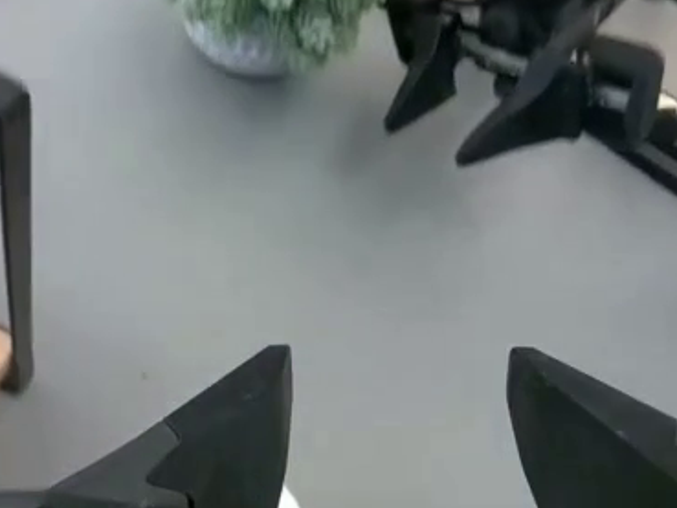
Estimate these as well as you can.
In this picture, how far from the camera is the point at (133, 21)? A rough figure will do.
around 41 centimetres
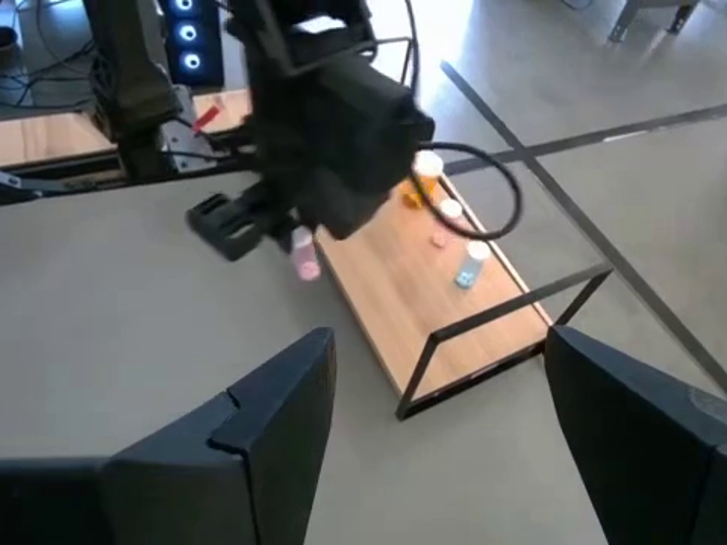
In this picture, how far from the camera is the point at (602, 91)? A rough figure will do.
around 261 centimetres
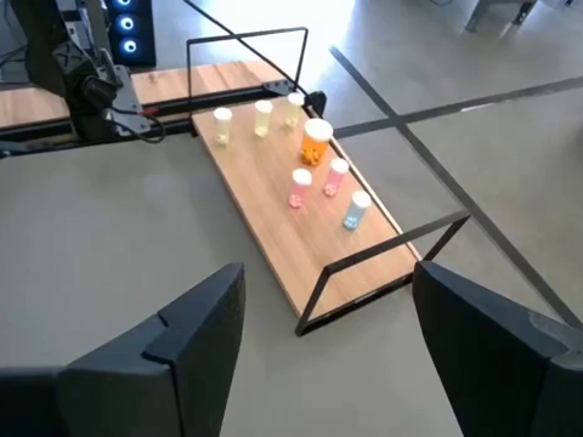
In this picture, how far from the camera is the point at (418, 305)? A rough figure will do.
around 10 centimetres
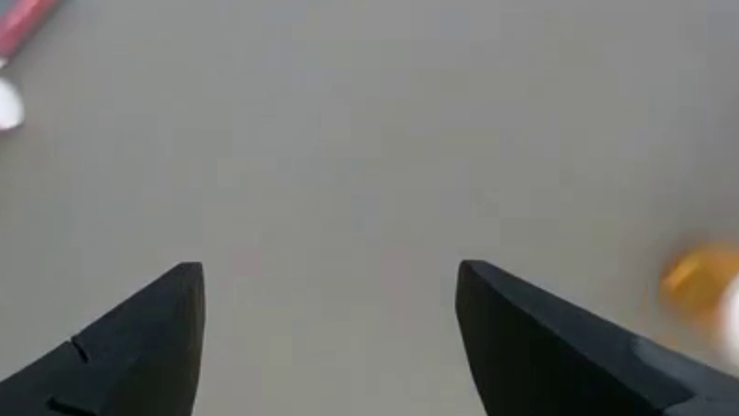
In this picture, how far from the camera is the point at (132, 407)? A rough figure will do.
around 7 centimetres
